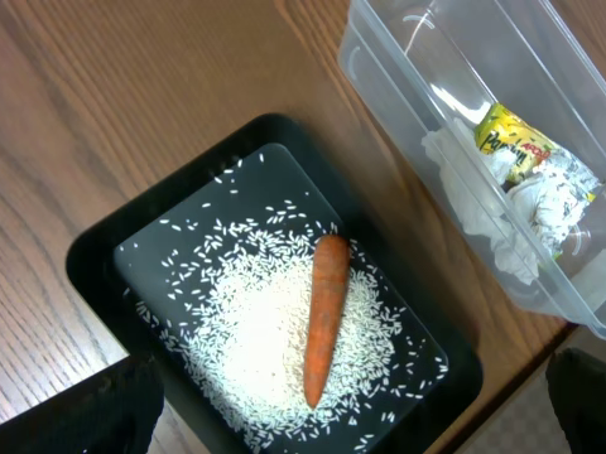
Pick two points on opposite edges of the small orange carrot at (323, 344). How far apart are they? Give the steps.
Real size: about 12.9 cm
Edges: (317, 404), (334, 235)
Size in pixels = sqrt((334 - 317)^2 + (404 - 235)^2) = 170 px
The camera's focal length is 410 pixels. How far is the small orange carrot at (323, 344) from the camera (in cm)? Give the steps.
Distance = focal length * real size / size in pixels = 410 * 12.9 / 170 = 31.1 cm
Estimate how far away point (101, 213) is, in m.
0.301
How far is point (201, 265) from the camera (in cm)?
31.2
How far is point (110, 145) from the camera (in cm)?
30.9
